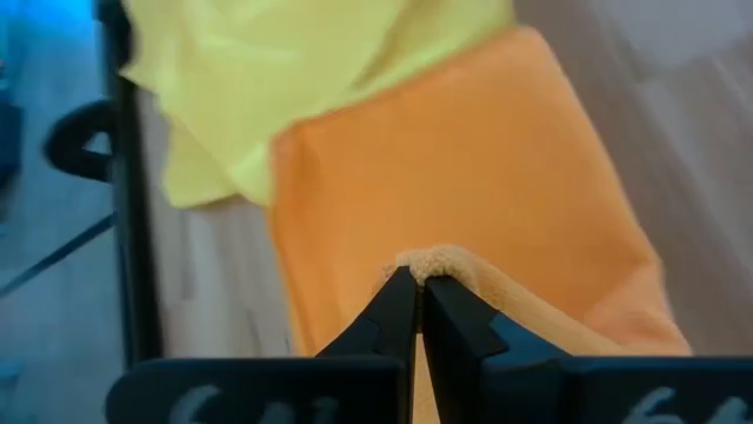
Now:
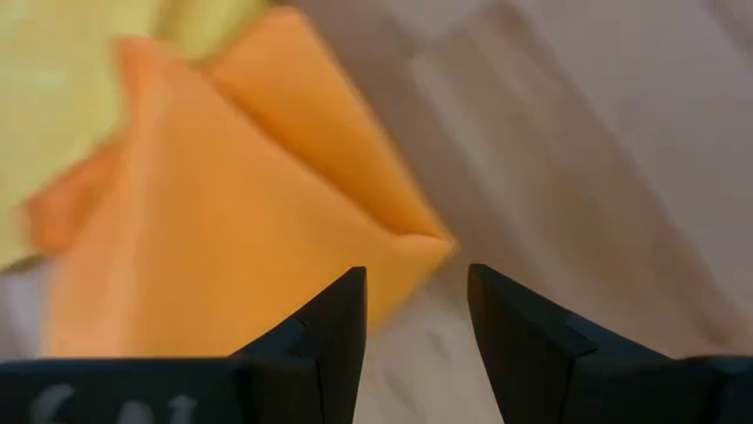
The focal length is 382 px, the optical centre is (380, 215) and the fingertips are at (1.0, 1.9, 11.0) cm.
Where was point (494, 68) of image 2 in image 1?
[731, 101]
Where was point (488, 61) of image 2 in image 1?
[725, 94]
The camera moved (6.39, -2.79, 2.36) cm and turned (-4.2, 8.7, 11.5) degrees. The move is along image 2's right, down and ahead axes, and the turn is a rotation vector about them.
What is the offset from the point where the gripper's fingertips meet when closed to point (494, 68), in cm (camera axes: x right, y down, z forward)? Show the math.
Same point in image 1: (731, 101)
Lens distortion: small
With the camera's turn undone = (731, 101) rotated by (4.2, -8.7, -11.5) degrees = (616, 27)
Disparity in x = 616 − 494 = 122 px
Pixels from centre = 616 − 380 = 236 px
Depth = (focal length × move right − pixels from centre × move ahead) / disparity = (382 × 6.39 − 236 × 2.36) / 122 = (2440.98 − 556.96) / 122 = 1884.02 / 122 = 15.4 cm
Right of the camera = (x − centre x) × depth / focal length = (494 − 380) × 15.4 / 382 = 4.6 cm
Down from the camera = (y − centre y) × depth / focal length = (68 − 215) × 15.4 / 382 = -5.9 cm
From the fingertips = (right, down, depth) − fingertips = (4.6, -5.9, 15.4) − (1.0, 1.9, 11.0) = (3.6, -7.8, 4.4) cm
If I closed now, would that point be between the fingertips? no
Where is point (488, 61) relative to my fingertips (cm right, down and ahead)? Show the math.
Same point in image 1: (725, 94)
Lens distortion: small
With the camera's turn undone = (725, 94) rotated by (4.2, -8.7, -11.5) degrees = (611, 21)
Disparity in x = 611 − 488 = 123 px
Pixels from centre = 611 − 380 = 231 px
Depth = (focal length × move right − pixels from centre × move ahead) / disparity = (382 × 6.39 − 231 × 2.36) / 123 = (2440.98 − 545.16) / 123 = 1895.82 / 123 = 15.4 cm
Right of the camera = (x − centre x) × depth / focal length = (488 − 380) × 15.4 / 382 = 4.4 cm
Down from the camera = (y − centre y) × depth / focal length = (61 − 215) × 15.4 / 382 = -6.2 cm
From the fingertips = (right, down, depth) − fingertips = (4.4, -6.2, 15.4) − (1.0, 1.9, 11.0) = (3.4, -8.1, 4.4) cm
If I closed now, would that point be between the fingertips? no
